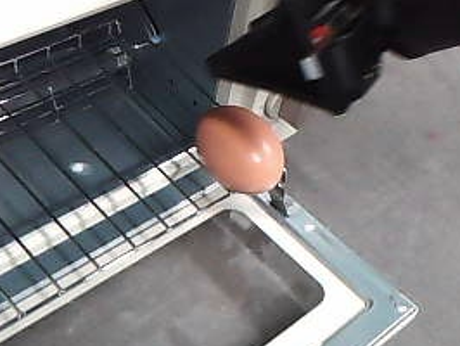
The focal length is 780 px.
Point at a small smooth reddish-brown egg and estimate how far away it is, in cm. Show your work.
Pixel: (241, 149)
Endpoints: (216, 108), (265, 190)
Span in pixels = √((265 − 216)² + (190 − 108)²) = 96 px
Real span ≈ 5.2 cm
Distance from the camera = focal length × real span ÷ span in pixels = 780 × 5.2 ÷ 96 = 42.2 cm
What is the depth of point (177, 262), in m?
0.51
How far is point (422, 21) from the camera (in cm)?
35.4
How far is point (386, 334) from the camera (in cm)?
45.4
